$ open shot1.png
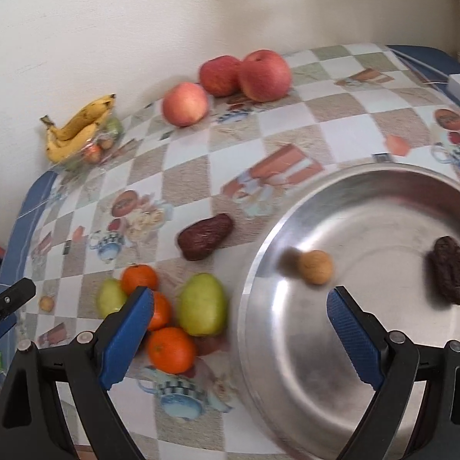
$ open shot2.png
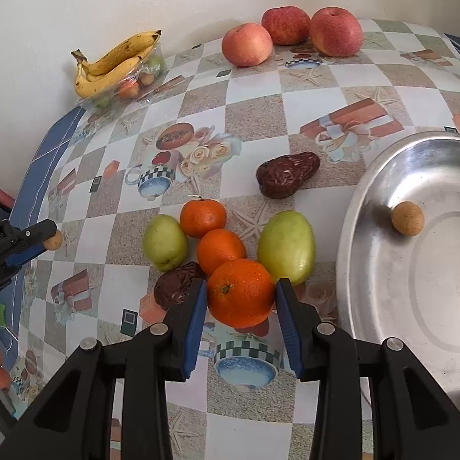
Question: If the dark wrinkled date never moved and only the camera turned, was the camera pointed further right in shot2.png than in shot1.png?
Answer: no

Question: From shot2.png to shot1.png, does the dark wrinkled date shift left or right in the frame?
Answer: left

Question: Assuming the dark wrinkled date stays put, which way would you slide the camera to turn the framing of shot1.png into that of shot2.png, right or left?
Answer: left

